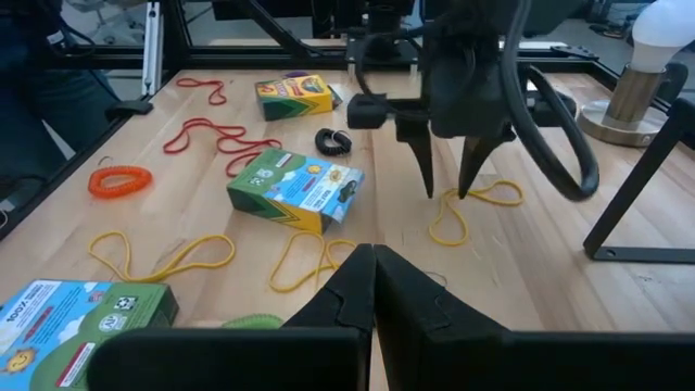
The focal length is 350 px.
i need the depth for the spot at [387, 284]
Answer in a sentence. The spot at [387, 284] is at a depth of 81 millimetres.
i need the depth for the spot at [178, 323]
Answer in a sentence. The spot at [178, 323] is at a depth of 246 millimetres.
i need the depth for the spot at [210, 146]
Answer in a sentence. The spot at [210, 146] is at a depth of 429 millimetres.
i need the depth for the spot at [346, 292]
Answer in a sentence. The spot at [346, 292] is at a depth of 72 millimetres.
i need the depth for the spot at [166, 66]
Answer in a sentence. The spot at [166, 66] is at a depth of 616 millimetres.
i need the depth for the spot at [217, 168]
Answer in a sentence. The spot at [217, 168] is at a depth of 391 millimetres.
